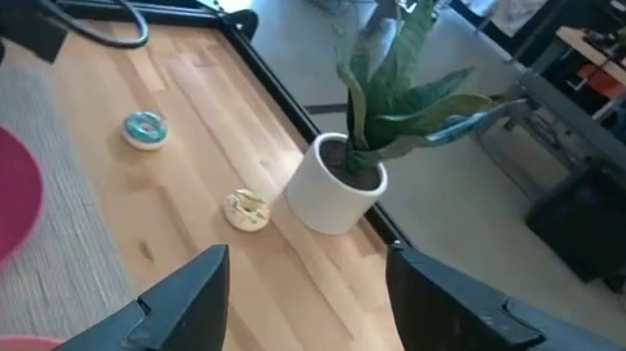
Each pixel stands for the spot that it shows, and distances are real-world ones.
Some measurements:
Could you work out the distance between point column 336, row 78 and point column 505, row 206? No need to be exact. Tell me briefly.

About 123 cm, straight-line.

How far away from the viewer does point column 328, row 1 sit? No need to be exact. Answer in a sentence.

I'd say 346 cm.

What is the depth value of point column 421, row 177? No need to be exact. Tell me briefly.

Roughly 229 cm.

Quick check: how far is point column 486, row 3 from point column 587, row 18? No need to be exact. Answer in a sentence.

That's roughly 108 cm.

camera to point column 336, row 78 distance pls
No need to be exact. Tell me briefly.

Close to 262 cm.

